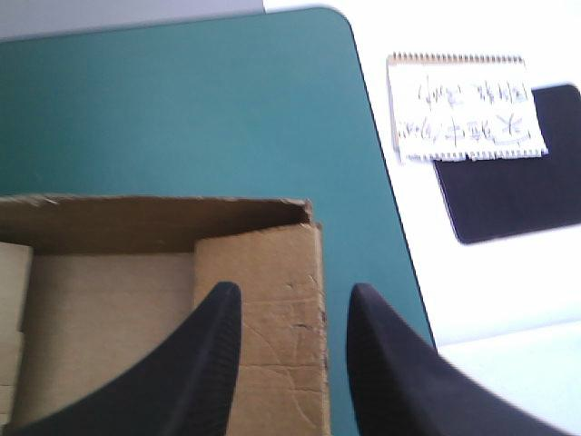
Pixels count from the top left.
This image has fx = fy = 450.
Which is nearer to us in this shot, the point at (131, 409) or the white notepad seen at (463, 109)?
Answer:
The point at (131, 409).
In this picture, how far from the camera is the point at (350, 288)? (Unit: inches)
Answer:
Roughly 15.2 inches.
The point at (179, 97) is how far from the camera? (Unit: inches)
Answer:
Roughly 17.1 inches.
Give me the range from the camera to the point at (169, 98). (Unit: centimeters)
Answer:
Roughly 43.3 centimeters.
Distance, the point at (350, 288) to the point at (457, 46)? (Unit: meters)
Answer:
Roughly 0.293 meters.
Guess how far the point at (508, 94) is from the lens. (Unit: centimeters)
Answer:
Roughly 47.5 centimeters.
